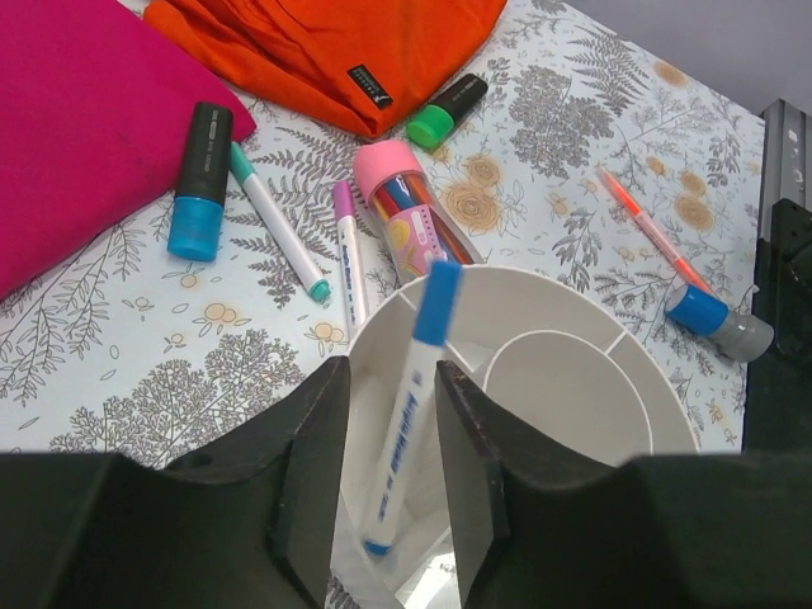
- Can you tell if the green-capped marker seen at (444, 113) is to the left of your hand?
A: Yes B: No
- B: No
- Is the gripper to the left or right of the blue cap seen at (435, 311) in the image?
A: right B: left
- B: left
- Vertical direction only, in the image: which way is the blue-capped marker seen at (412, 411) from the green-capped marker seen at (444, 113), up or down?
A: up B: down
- B: down
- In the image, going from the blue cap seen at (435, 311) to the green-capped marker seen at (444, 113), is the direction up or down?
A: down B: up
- B: up
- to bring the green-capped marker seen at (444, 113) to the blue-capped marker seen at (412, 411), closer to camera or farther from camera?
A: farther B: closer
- B: closer
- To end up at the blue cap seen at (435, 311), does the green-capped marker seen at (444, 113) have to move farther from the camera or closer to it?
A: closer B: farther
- A: closer
